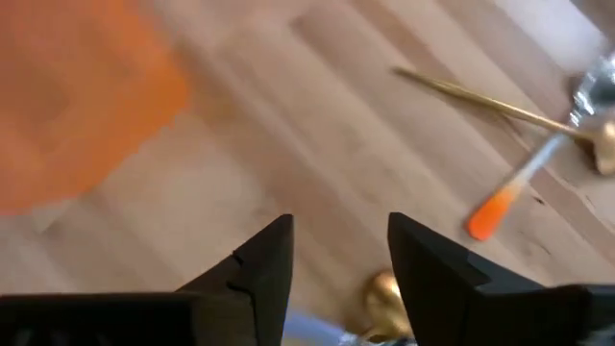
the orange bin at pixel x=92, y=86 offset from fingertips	Left 6.3 inches, up 1.5 inches and forward 4.7 inches
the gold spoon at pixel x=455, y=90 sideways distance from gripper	Right 3.5 inches
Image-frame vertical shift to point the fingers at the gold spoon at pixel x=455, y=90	Up
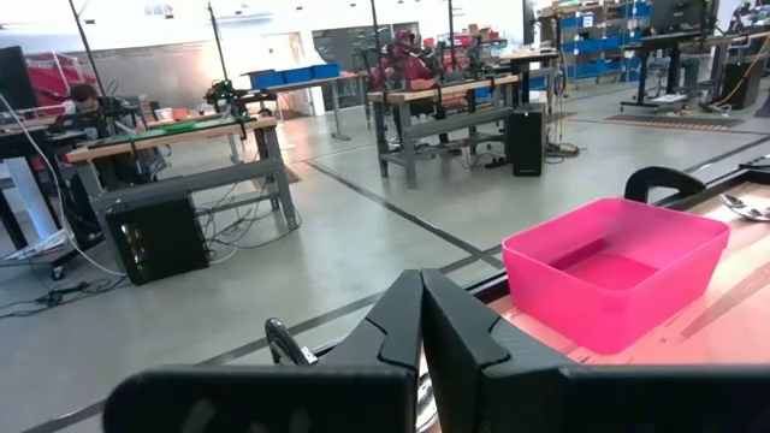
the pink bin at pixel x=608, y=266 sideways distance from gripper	Right 9.4 inches
